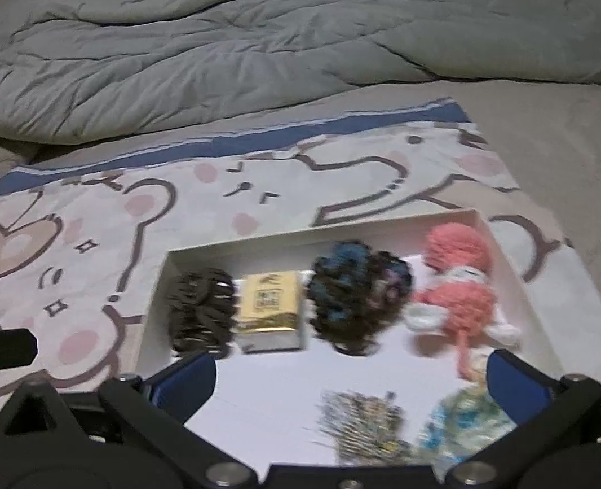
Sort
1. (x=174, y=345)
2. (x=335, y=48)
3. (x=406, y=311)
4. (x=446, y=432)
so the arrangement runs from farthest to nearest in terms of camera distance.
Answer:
(x=335, y=48)
(x=174, y=345)
(x=406, y=311)
(x=446, y=432)

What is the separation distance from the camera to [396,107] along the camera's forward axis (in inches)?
27.23

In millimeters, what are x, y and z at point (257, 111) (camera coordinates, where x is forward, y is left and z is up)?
(758, 84, 247)

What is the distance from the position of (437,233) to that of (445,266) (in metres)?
0.032

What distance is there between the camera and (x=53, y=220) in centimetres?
56.0

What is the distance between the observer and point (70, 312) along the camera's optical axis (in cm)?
42.8

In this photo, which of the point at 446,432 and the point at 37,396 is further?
the point at 446,432

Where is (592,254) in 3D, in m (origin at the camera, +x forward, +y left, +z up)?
(0.400, -0.335, -0.012)

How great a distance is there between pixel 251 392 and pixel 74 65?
81.2cm

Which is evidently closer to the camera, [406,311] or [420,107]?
[406,311]

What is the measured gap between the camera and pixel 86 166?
0.688 metres

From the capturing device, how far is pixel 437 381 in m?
0.312

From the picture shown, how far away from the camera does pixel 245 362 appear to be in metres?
0.357

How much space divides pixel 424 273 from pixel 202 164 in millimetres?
367

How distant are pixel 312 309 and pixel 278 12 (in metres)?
0.753

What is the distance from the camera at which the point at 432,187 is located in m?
0.490

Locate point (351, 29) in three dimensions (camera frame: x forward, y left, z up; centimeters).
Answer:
(73.8, -8.9, 42.0)

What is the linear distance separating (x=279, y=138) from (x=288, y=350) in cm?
38.7

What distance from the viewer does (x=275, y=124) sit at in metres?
0.705

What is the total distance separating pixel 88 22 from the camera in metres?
0.863

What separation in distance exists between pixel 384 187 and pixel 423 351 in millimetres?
242

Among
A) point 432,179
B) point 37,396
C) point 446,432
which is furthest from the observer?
point 432,179

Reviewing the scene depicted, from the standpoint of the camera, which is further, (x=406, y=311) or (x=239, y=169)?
(x=239, y=169)
